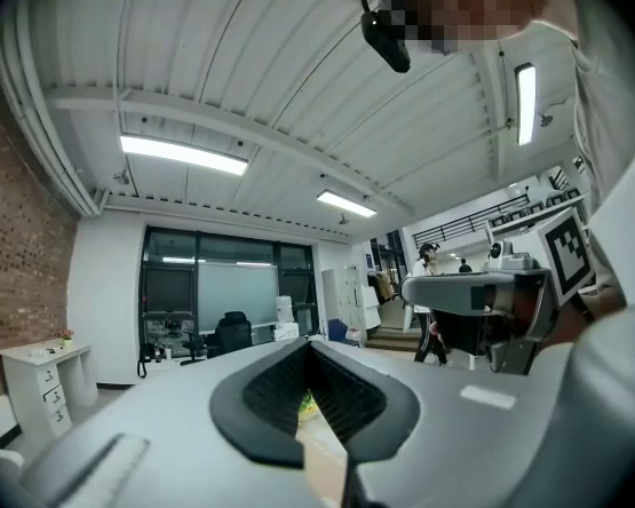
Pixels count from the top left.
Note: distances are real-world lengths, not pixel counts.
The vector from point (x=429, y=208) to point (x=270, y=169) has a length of 3.33 m.
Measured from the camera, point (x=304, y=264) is 4.46 m away.
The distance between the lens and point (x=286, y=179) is 2.33 m.
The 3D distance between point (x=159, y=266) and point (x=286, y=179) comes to 2.56 m.
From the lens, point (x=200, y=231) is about 2.90 m away.
